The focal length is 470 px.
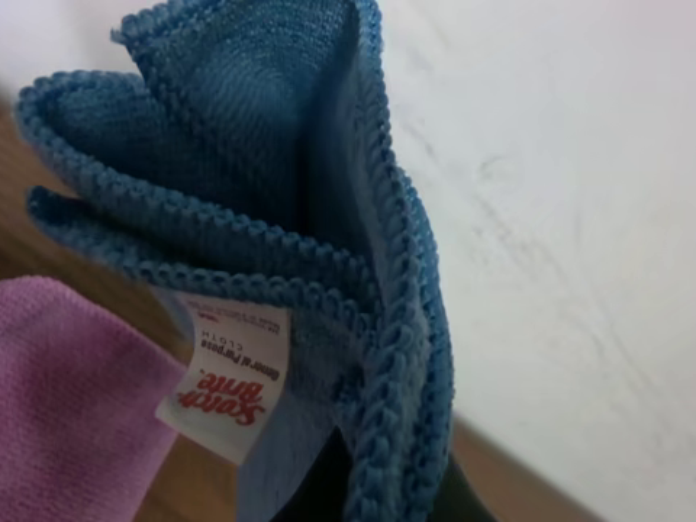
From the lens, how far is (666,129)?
226 millimetres

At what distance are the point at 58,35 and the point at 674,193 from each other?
33.9 centimetres

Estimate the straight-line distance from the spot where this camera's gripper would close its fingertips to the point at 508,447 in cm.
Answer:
46.1

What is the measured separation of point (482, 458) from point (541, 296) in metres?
0.211

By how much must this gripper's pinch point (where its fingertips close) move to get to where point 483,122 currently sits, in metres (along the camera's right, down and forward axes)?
(0.065, -0.107, 0.147)

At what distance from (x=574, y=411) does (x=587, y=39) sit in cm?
34.4

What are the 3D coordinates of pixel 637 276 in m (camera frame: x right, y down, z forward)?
(0.192, 0.010, 0.297)

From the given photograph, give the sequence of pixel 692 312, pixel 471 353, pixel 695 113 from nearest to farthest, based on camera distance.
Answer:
pixel 695 113 < pixel 692 312 < pixel 471 353

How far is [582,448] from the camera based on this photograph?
1.567 ft

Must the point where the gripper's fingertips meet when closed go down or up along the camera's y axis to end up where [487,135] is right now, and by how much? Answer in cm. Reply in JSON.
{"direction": "up", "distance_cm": 10.1}

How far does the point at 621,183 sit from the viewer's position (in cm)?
25.2

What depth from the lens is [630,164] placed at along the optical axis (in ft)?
0.797

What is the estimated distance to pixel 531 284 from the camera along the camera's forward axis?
321 millimetres

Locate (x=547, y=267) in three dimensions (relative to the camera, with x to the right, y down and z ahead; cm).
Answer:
(13.4, 0.4, 30.7)

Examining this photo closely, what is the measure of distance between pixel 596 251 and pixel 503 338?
109 mm

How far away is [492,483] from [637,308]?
0.777 ft

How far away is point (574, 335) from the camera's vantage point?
0.350m

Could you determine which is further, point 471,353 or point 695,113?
point 471,353

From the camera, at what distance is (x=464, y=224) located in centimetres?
29.2

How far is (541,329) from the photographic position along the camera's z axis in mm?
352

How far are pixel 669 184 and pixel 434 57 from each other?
0.149 metres

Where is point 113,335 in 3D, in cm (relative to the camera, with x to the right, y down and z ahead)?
(-11.2, 3.6, 23.4)

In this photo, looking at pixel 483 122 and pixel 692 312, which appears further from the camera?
pixel 692 312

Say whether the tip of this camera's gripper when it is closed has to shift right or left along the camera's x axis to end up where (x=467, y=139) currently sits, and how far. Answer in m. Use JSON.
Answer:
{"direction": "right", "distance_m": 0.059}

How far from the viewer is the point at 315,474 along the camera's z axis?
0.214ft

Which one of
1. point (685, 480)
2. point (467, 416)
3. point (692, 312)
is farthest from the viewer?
point (685, 480)

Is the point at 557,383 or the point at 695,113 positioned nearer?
the point at 695,113
